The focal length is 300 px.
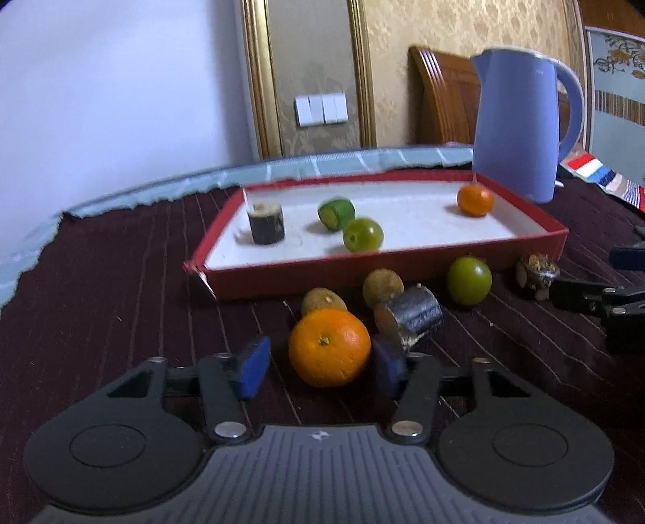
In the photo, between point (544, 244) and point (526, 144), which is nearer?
point (544, 244)

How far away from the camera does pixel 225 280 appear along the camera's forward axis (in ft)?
0.67

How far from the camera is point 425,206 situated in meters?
0.34

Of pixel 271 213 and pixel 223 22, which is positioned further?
pixel 223 22

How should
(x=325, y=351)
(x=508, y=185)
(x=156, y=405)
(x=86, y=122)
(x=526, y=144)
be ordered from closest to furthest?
(x=156, y=405) < (x=325, y=351) < (x=526, y=144) < (x=508, y=185) < (x=86, y=122)

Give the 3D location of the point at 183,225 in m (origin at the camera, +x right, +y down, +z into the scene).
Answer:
(-0.178, -0.055, 0.366)

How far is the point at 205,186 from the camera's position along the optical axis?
52.6 centimetres

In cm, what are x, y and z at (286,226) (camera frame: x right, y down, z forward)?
(-3.7, -4.5, 32.6)

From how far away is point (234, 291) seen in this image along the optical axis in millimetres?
212

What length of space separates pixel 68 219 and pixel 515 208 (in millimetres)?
768

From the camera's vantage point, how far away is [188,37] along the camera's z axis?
0.66 m

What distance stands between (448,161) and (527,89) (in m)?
0.27

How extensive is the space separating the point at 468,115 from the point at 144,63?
47.16 inches

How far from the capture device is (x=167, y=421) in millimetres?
58

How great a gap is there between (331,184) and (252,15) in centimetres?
70.1

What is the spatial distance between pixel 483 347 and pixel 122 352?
0.25 meters

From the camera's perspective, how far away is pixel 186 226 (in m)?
0.36

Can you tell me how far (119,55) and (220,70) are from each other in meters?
0.35

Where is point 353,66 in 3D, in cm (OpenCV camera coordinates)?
(11.0, -66.5, 83.4)

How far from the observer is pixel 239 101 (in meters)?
0.83

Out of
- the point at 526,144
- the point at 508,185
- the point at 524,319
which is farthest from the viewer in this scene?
the point at 508,185

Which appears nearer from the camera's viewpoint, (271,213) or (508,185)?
(271,213)

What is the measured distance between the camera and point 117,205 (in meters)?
0.53
